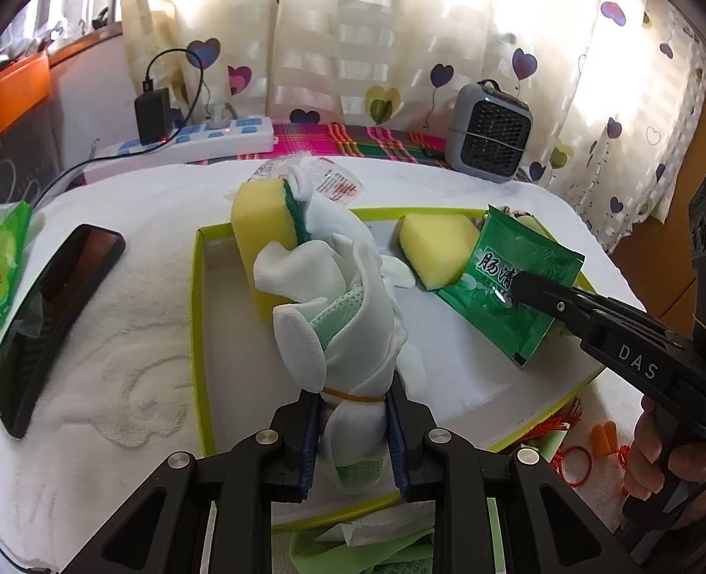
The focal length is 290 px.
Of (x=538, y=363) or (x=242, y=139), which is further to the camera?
(x=242, y=139)

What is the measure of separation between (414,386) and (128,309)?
16.5 centimetres

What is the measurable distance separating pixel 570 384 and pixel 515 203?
0.245m

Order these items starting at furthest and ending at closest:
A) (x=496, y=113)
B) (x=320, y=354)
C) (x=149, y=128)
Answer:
1. (x=496, y=113)
2. (x=149, y=128)
3. (x=320, y=354)

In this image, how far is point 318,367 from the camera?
0.286 ft

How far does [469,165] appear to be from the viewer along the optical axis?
347mm

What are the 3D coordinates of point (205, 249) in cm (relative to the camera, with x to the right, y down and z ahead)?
(-8.2, -2.2, 14.8)

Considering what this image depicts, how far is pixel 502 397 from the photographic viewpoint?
14.3 cm

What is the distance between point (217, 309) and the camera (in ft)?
0.486

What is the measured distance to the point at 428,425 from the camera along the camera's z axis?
0.264 feet

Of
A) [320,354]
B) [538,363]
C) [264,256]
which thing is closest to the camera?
[320,354]

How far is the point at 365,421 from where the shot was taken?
87mm

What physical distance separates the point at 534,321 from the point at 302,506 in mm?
157

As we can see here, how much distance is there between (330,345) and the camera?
0.089m

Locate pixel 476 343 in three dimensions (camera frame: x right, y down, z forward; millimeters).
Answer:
(74, 33, 164)

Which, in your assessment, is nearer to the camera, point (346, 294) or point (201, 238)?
point (346, 294)

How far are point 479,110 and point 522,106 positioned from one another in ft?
0.227

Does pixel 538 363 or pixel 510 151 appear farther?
pixel 510 151

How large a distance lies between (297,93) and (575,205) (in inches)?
32.35

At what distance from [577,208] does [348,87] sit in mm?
781

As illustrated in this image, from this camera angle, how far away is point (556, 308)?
13.0cm

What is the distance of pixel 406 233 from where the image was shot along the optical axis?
0.184 m

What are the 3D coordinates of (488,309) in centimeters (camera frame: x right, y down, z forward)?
(8.3, 1.3, 16.7)
